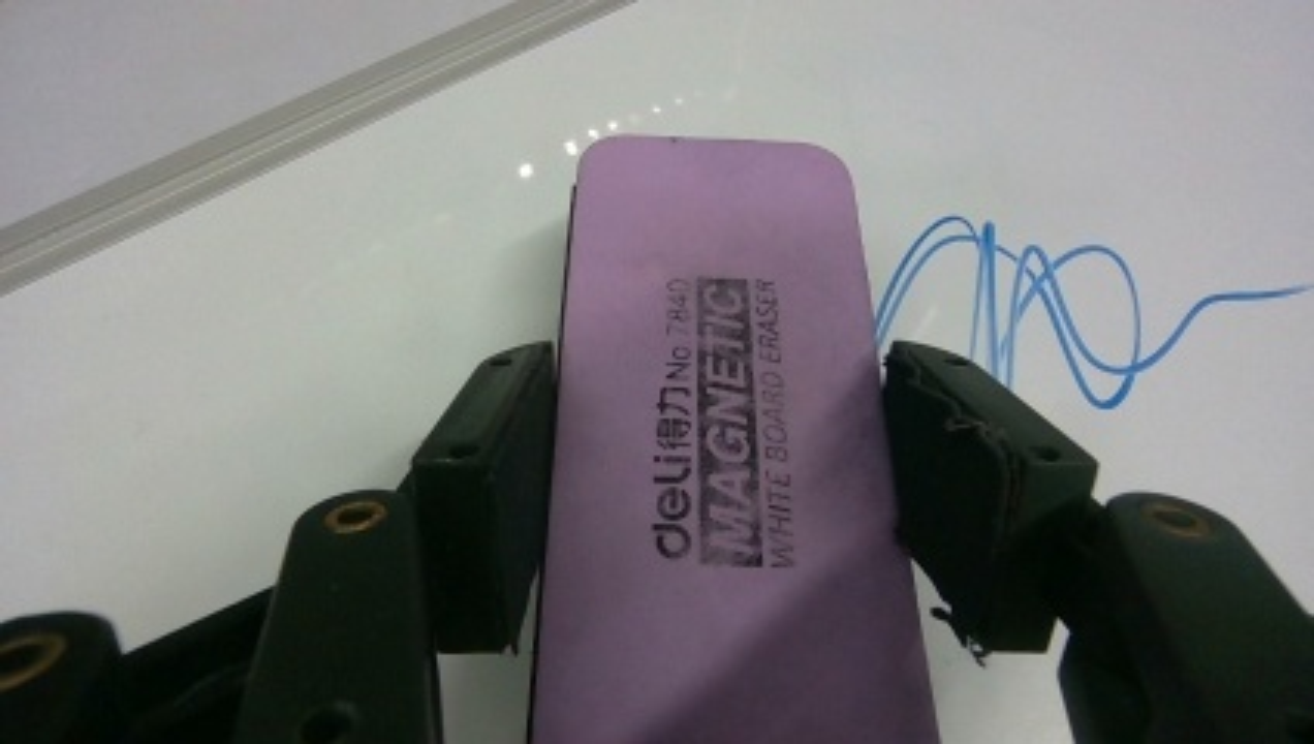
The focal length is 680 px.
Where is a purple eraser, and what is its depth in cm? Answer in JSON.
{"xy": [732, 633], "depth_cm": 7.8}
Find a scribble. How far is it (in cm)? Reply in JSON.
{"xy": [949, 234], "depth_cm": 15.3}
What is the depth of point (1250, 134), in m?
0.167
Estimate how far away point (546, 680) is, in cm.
7.6
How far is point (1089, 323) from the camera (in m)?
0.143
